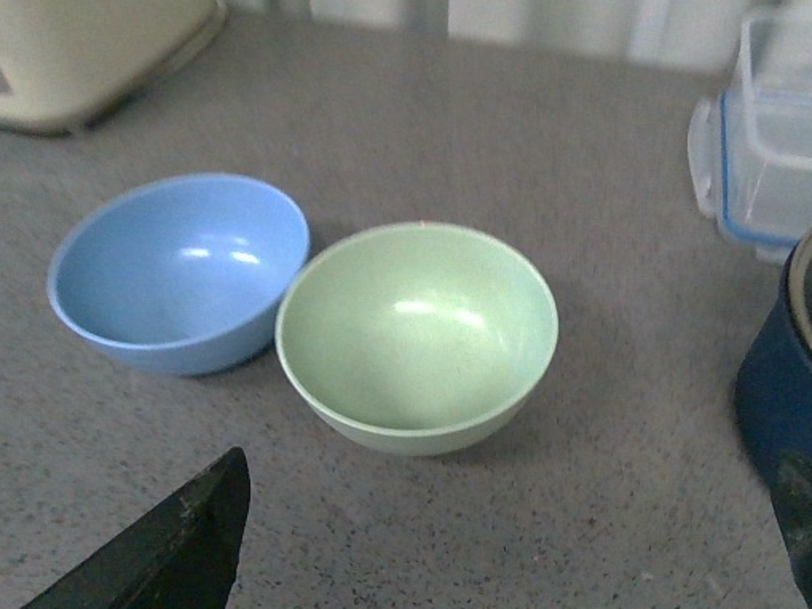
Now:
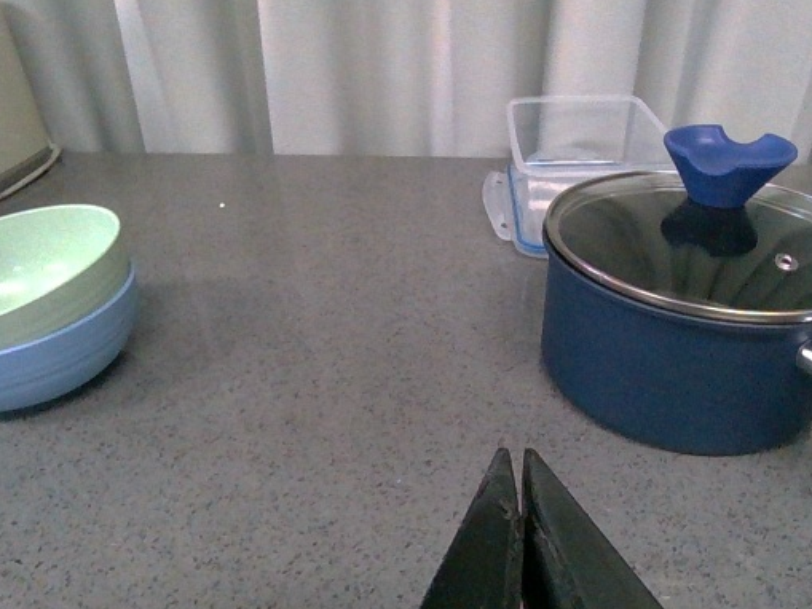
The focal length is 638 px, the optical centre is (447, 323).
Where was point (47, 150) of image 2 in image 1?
[213, 9]
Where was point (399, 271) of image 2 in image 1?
[579, 239]
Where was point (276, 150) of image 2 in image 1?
[451, 29]
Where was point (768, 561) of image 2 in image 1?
out of view
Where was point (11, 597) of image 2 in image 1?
hidden
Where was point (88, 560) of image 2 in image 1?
[256, 568]
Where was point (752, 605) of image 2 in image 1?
out of view
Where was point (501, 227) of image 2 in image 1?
[706, 194]
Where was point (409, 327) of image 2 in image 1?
[585, 326]
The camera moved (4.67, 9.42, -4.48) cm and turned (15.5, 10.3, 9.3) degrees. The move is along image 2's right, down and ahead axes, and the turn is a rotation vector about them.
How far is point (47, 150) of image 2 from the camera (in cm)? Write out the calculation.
Match in image 1: (213, 9)
Lens distortion: small
Corrected for the turn = (213, 9) rotated by (-15.5, -10.3, -9.3) degrees = (63, 234)
Disparity in y = 234 - 150 = 84 px
Pixels from centre = 234 - 323 = -89 px
Depth = (focal length * move down - pixels from centre * move ahead) / disparity = (638 * 9.42 - (-89) * (-4.48)) / 84 = (6009.96 - 398.72) / 84 = 5611.24 / 84 = 66.8 cm
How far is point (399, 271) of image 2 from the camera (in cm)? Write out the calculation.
Match in image 1: (579, 239)
Lens distortion: small
Corrected for the turn = (579, 239) rotated by (-15.5, -10.3, -9.3) degrees = (461, 402)
Disparity in y = 402 - 271 = 131 px
Pixels from centre = 402 - 323 = 79 px
Depth = (focal length * move down - pixels from centre * move ahead) / disparity = (638 * 9.42 - 79 * (-4.48)) / 131 = (6009.96 - (-353.92)) / 131 = 6363.88 / 131 = 48.6 cm
